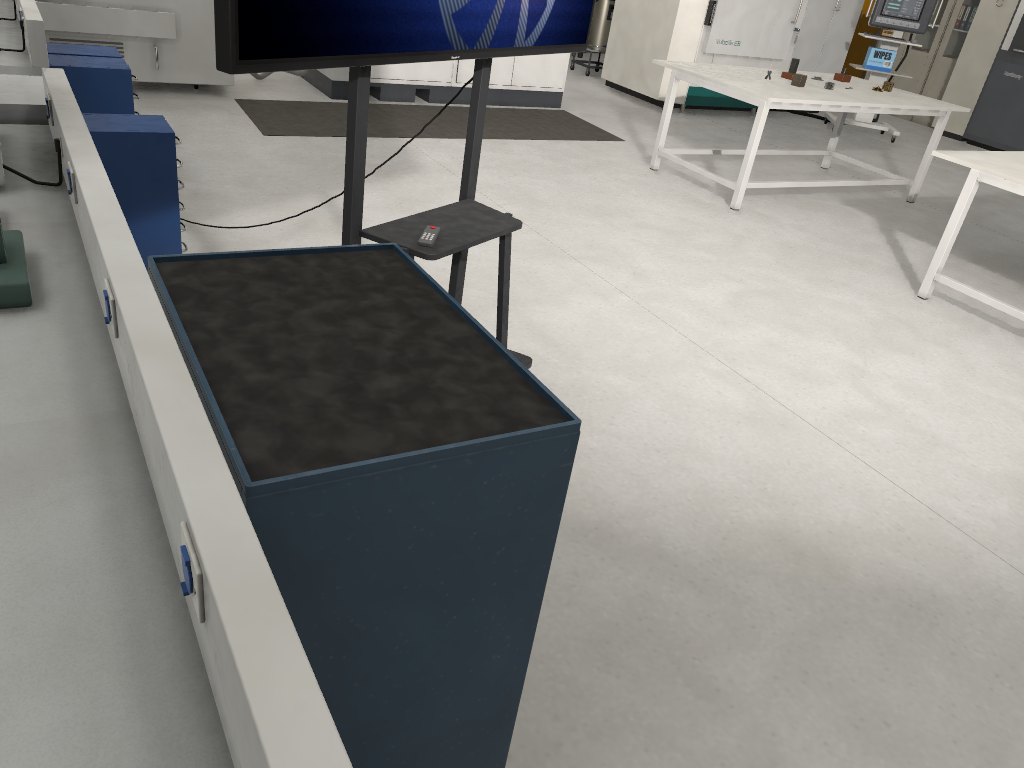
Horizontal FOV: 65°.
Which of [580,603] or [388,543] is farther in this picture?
[580,603]

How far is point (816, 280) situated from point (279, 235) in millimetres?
3053

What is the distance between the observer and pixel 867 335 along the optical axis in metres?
4.134

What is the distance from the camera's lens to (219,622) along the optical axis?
27.30 inches

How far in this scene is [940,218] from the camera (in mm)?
6519

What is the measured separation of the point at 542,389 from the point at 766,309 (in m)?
3.334

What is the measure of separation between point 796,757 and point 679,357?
1.991 metres

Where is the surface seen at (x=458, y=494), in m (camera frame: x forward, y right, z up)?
(1.075, -0.071, -0.147)

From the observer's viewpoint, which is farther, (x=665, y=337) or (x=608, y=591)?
(x=665, y=337)

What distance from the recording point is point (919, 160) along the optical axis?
28.248 ft

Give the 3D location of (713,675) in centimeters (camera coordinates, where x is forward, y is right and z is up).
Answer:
(203.1, 50.7, -73.3)

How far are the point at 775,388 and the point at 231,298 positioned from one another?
8.770 feet

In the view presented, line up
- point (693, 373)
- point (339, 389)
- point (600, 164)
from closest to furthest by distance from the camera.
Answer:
point (339, 389) → point (693, 373) → point (600, 164)

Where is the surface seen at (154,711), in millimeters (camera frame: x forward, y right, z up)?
(779, -345, -316)

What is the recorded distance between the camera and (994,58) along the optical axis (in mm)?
9648

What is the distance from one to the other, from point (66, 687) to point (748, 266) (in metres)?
4.523

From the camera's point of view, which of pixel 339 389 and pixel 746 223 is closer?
pixel 339 389

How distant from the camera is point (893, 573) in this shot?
2.489m

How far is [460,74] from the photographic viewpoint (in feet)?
24.510

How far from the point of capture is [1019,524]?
9.277 ft

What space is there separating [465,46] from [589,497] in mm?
1423

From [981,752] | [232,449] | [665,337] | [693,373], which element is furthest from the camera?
[665,337]

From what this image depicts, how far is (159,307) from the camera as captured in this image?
3.772 ft
